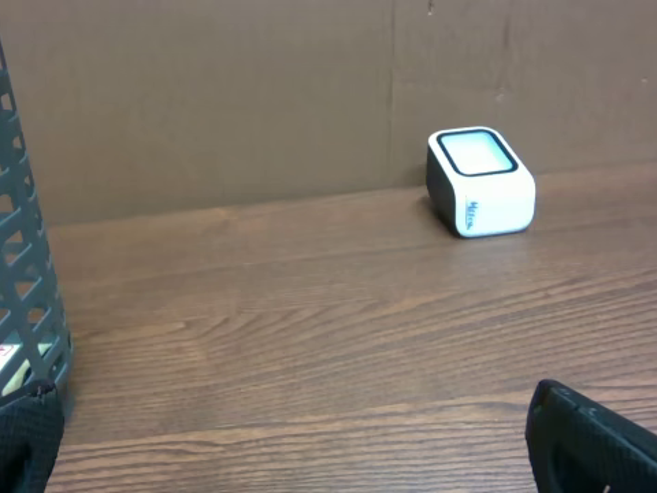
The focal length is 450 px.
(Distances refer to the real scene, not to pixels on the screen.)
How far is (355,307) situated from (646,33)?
1.742ft

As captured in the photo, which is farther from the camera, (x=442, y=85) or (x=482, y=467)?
(x=442, y=85)

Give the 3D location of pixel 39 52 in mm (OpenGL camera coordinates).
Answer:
(-355, 238, -510)

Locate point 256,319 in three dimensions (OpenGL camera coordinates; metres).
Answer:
(-0.065, -0.066, -0.397)

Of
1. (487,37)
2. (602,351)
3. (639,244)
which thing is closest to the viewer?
(602,351)

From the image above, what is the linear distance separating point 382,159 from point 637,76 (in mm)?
347

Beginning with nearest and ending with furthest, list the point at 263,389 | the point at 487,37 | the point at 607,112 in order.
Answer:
1. the point at 263,389
2. the point at 487,37
3. the point at 607,112

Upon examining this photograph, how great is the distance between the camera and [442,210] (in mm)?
546

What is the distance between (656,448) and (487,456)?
231 mm

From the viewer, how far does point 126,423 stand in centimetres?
29.7

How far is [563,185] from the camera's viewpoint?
622 millimetres

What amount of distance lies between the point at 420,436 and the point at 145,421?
18.7cm

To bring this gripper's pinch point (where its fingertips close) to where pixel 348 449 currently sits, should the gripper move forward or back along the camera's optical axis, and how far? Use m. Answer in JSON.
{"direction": "forward", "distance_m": 0.185}

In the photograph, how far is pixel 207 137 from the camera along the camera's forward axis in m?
0.586

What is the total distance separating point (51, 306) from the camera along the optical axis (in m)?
0.271

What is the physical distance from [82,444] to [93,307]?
0.558 feet

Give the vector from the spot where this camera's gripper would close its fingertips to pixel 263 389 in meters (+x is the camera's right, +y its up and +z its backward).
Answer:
(-0.038, -0.071, -0.228)

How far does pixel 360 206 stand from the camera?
0.600 meters

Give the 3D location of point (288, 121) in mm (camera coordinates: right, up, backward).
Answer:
(-55, 166, -589)

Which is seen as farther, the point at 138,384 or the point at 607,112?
the point at 607,112

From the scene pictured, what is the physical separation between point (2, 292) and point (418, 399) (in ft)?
0.874

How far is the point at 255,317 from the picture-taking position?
0.399 m

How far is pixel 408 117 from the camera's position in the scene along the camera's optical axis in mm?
607

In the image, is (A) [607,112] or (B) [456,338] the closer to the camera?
(B) [456,338]

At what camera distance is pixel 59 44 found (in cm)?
51.0

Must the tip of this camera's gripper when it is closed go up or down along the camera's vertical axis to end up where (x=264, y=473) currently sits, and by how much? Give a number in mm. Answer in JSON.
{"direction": "down", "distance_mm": 103}

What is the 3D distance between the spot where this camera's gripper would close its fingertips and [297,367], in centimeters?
25.5
